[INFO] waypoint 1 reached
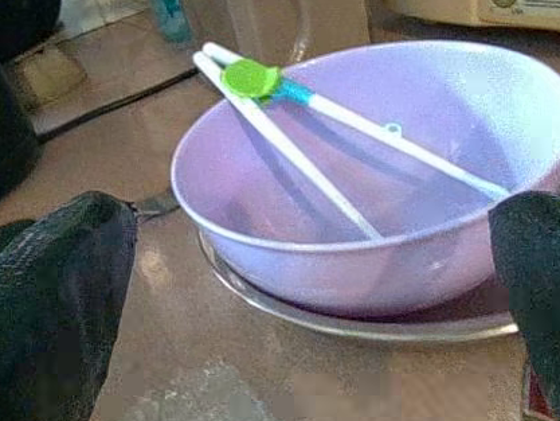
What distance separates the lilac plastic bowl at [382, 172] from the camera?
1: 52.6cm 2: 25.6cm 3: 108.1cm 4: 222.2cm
2: 25.6cm
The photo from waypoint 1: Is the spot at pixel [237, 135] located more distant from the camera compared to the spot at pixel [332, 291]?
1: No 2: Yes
2: Yes
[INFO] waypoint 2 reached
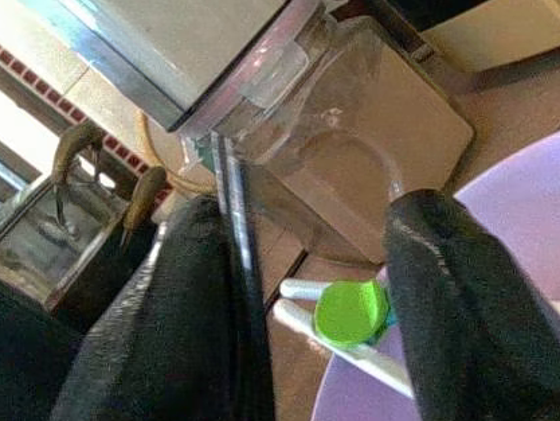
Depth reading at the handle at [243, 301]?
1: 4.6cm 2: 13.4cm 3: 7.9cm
3: 7.9cm
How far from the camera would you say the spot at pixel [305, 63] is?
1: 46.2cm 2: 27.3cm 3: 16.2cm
2: 27.3cm
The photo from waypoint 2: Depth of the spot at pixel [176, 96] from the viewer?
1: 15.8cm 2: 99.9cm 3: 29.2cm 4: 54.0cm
3: 29.2cm
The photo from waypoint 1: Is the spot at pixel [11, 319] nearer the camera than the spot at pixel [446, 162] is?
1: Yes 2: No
1: Yes
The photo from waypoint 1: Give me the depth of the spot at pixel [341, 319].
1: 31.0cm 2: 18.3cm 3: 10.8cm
2: 18.3cm
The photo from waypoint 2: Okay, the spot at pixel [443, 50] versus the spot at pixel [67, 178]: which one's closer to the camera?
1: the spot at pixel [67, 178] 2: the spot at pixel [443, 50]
2: the spot at pixel [443, 50]
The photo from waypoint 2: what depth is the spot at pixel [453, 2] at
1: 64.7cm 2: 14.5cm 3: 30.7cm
3: 30.7cm
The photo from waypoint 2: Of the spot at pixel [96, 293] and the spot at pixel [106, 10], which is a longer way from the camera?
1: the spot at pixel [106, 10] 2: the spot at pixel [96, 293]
2: the spot at pixel [96, 293]
